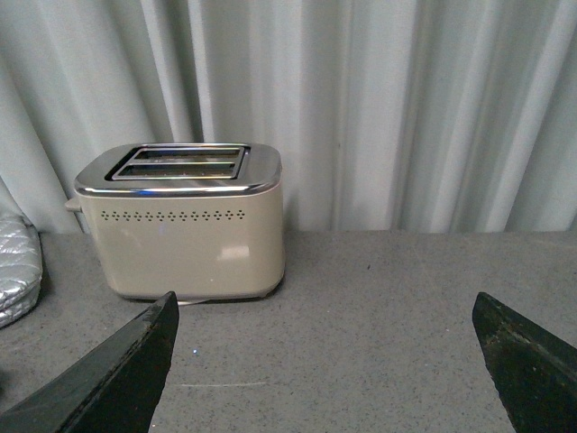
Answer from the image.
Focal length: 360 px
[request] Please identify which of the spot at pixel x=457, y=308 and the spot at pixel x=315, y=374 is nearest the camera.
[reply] The spot at pixel x=315, y=374, it seems.
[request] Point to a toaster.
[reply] x=185, y=226
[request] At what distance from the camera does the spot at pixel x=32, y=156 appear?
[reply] The spot at pixel x=32, y=156 sits about 23.0 inches away.
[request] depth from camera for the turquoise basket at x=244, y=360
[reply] I don't see a turquoise basket.
